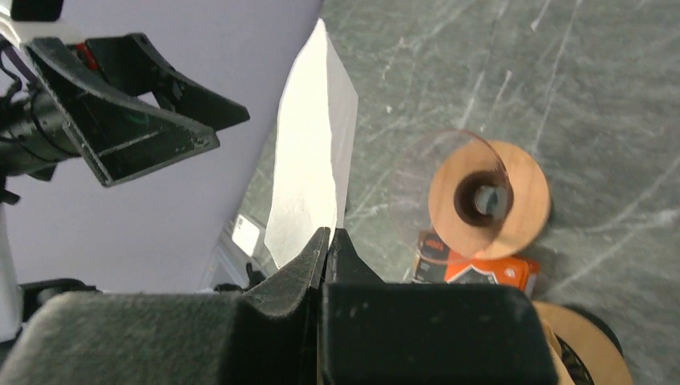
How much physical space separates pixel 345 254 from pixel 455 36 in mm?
559

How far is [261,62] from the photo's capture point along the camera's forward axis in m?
0.81

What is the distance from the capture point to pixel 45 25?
0.24 metres

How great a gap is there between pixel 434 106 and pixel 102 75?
0.45 m

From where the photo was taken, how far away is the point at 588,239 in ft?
1.32

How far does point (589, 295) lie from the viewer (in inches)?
15.49

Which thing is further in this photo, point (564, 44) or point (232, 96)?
point (232, 96)

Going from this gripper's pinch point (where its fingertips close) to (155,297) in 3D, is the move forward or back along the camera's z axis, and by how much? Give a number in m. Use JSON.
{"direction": "back", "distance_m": 0.116}

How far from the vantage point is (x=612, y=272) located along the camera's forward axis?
384 millimetres

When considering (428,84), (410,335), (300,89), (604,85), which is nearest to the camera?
(410,335)

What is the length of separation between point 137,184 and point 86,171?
96 mm

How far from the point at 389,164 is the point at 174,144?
41.3 cm

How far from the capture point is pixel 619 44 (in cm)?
41.3

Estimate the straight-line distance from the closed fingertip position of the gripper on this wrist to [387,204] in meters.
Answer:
0.46

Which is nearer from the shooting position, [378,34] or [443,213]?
[443,213]

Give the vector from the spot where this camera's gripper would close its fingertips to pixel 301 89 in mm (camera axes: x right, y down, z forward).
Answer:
(-18, -72, 34)

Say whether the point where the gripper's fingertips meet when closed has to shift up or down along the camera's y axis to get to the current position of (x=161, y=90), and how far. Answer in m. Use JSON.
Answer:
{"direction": "up", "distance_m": 0.109}

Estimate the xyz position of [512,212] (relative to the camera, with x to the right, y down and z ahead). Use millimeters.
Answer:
(157, 21, 329)

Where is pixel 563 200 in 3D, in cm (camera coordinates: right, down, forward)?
(26.8, 1.1, 42.6)

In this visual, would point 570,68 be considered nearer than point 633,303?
No

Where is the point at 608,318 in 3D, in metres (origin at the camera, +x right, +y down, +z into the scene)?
(0.289, 0.141, 0.379)

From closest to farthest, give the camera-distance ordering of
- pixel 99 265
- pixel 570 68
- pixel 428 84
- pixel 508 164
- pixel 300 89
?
pixel 300 89
pixel 508 164
pixel 570 68
pixel 428 84
pixel 99 265

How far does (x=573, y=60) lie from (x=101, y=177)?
52.9 centimetres

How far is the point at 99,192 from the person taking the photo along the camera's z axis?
70.0cm

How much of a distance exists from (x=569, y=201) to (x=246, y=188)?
2.364 feet

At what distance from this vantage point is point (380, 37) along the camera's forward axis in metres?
0.67

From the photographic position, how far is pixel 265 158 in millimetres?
867
